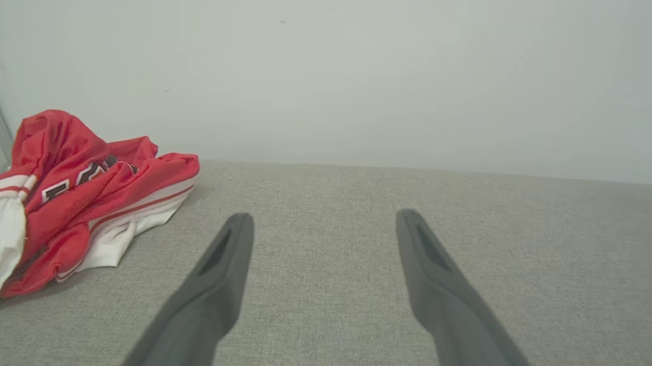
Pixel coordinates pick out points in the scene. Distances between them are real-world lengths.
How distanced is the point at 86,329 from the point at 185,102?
0.497 meters

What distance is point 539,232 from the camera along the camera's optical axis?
343 millimetres

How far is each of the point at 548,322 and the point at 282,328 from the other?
190mm

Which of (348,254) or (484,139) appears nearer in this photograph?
(348,254)

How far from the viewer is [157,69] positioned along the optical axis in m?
0.641

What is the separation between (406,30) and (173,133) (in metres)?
0.458

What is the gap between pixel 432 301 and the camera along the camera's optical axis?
0.075 m

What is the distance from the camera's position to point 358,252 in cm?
31.1

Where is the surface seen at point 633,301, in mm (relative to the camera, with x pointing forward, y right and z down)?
(263, 243, 94)

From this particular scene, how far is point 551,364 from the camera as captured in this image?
218mm

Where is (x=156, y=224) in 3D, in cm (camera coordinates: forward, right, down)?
(34.3, -16.0, 4.0)

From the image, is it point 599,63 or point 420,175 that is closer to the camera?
point 420,175

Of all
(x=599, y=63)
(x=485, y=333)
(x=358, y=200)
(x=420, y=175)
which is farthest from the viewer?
(x=599, y=63)

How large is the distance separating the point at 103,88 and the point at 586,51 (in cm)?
83.5

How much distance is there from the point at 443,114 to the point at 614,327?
1.481 ft

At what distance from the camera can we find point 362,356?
224mm

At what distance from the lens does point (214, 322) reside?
78 millimetres

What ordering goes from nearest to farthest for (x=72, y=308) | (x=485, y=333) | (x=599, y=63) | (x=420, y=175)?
(x=485, y=333) < (x=72, y=308) < (x=420, y=175) < (x=599, y=63)

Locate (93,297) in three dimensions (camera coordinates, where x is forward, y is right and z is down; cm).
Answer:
(26.6, -17.2, 8.5)

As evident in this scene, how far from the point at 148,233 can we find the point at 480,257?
29.9 cm

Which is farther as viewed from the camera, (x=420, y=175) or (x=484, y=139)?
(x=484, y=139)

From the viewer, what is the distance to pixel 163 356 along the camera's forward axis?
0.210 ft

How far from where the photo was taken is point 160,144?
2.317 feet
